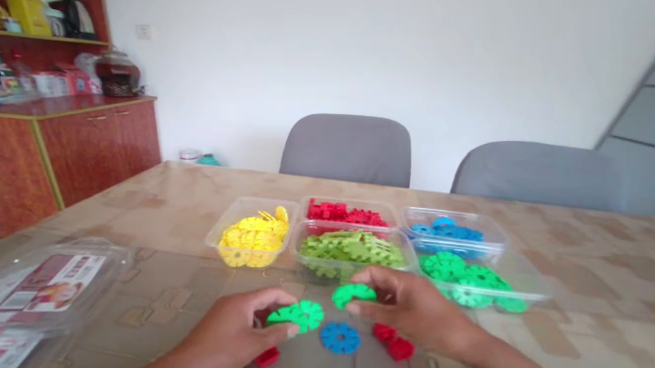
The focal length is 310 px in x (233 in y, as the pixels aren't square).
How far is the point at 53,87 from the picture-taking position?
137.6 cm

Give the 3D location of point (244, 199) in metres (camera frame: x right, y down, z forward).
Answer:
(-0.143, 0.035, 0.526)

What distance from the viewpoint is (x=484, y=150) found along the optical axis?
79.3 centimetres

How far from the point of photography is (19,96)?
123.8cm

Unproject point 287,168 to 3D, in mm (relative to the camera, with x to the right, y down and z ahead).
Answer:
(-132, -69, 998)

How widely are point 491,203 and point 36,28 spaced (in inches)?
73.67

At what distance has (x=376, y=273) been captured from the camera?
1.065 feet

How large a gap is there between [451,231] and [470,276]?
13.7cm

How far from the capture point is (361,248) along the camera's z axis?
0.421 meters

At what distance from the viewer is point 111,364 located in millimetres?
287

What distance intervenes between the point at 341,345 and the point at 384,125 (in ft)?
2.684

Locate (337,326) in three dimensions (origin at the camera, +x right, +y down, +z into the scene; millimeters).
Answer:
(10, 206, 355)

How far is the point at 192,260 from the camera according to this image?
43.3 cm

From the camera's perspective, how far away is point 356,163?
990 mm

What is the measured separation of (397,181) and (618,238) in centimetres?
51.2

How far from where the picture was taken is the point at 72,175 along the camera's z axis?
1.244m

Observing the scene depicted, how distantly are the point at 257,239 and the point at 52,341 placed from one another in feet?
0.787
